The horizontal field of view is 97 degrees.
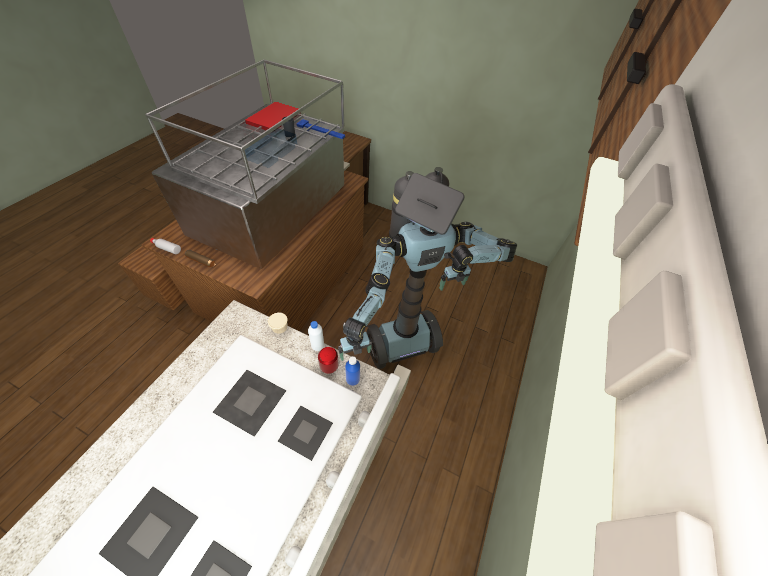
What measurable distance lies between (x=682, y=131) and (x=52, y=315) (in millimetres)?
4075

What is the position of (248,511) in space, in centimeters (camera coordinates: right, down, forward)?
(-53.8, 88.7, 134.5)

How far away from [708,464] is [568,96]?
9.718 feet

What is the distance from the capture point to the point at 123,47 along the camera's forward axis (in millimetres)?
4061

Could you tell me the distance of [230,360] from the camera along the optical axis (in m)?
1.735

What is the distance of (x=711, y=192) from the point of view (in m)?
0.487

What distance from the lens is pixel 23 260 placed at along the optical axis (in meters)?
3.222

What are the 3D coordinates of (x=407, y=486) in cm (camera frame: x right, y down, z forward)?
(15.7, 132.5, 226.3)

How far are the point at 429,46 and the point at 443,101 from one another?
416 millimetres

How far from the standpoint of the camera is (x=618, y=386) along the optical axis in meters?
0.387

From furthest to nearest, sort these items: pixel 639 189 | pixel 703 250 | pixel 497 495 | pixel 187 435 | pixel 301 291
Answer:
pixel 301 291 > pixel 497 495 > pixel 187 435 > pixel 639 189 > pixel 703 250

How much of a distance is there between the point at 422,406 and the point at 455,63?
8.871 ft

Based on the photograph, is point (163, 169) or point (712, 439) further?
point (163, 169)

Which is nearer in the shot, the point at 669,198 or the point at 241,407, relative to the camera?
the point at 669,198

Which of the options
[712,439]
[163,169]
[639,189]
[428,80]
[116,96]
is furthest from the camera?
[116,96]

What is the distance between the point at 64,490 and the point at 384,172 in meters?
3.390

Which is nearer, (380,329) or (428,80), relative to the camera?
(380,329)

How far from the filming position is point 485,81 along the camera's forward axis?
8.796 ft

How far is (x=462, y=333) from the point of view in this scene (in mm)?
3037

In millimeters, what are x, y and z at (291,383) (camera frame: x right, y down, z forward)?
(-459, 474, 1681)

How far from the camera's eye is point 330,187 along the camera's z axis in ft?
8.723

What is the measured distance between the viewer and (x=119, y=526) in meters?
1.290

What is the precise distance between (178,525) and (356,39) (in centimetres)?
345.8
